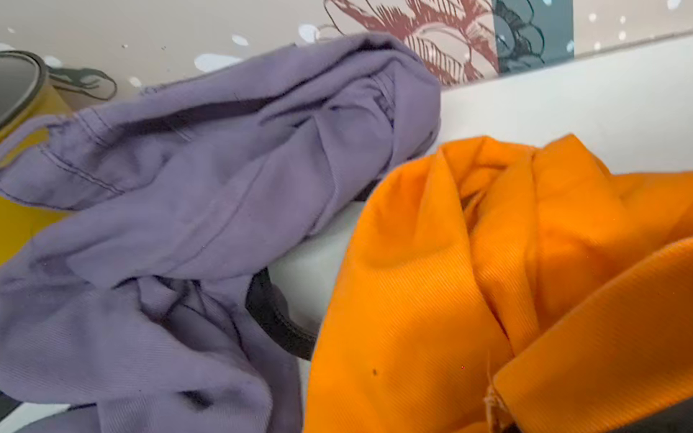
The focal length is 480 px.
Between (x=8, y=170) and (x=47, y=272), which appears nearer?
(x=8, y=170)

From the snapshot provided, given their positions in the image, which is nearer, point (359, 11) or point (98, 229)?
point (98, 229)

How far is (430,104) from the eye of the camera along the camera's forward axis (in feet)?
1.220

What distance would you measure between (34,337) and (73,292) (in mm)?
32

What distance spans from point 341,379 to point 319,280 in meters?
0.158

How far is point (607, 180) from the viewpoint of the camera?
0.822 ft

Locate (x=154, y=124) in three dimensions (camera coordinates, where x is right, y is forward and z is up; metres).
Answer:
(-0.115, 0.354, 0.053)

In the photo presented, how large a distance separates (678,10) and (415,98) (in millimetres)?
362

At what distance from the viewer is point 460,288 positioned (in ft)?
0.674

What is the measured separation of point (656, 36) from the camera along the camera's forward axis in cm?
50.0

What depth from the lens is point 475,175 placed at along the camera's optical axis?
0.284 metres

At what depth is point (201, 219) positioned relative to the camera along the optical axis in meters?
0.310

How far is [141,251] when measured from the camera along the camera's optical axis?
33.2cm

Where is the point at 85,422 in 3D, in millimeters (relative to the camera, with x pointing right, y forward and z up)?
(-144, 319, -113)

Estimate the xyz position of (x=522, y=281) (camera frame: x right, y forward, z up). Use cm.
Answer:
(8.2, 21.2, -2.8)

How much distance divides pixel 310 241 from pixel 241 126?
0.103 meters

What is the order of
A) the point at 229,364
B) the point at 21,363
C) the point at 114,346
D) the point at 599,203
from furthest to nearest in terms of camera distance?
1. the point at 21,363
2. the point at 114,346
3. the point at 229,364
4. the point at 599,203

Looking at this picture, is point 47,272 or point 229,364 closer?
point 229,364

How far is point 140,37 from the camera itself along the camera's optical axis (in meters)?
0.546

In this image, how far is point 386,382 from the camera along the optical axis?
0.216 metres

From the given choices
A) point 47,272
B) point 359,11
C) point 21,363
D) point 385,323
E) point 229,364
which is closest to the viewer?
point 385,323

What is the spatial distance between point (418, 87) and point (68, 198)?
231mm

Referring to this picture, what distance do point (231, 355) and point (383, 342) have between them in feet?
0.380
